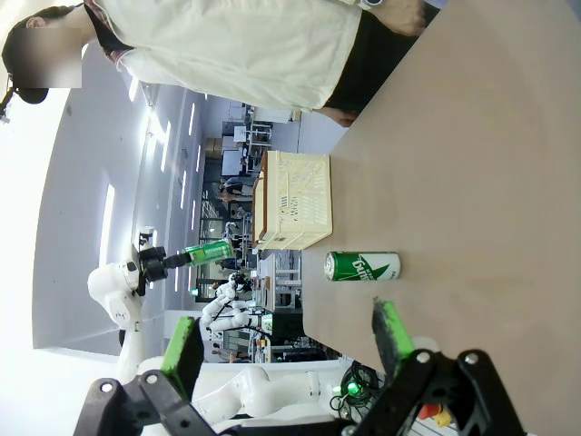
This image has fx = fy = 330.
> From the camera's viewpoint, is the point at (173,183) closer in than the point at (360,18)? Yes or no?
No.
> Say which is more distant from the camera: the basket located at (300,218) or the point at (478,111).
basket located at (300,218)
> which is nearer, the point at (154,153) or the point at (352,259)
point at (352,259)
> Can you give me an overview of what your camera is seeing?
My view is turned sideways and shows a table with a green and white can and a cream plastic basket on it, with my black gripper fingers at the edge. A person in a light top stands by the table, and a white robot arm is holding a green item. Behind them is a large indoor space with ceiling lights and more equipment.
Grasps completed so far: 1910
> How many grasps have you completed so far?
1910 grasps
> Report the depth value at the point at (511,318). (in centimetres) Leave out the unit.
30.8
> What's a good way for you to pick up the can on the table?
I should grip it gently around its sides, so that the thin metal doesn't dent, and keep it steady as I lift.
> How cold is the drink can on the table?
I can't tell its temperature from a photo.
